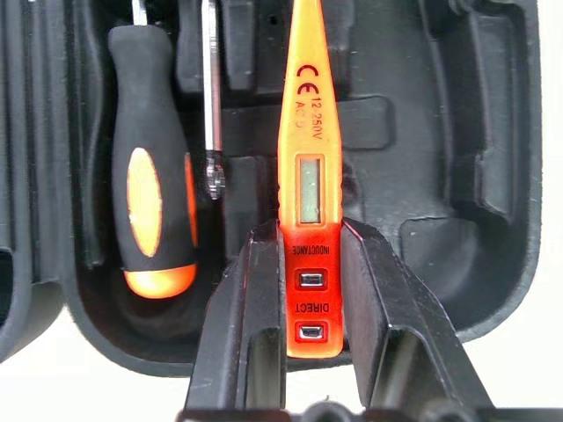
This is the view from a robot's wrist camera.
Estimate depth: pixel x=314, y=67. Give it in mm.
90

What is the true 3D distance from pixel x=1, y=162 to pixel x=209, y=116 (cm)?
6

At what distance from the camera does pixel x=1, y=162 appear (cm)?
10

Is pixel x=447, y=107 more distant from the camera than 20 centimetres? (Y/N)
N.

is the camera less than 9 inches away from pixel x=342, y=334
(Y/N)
Y.

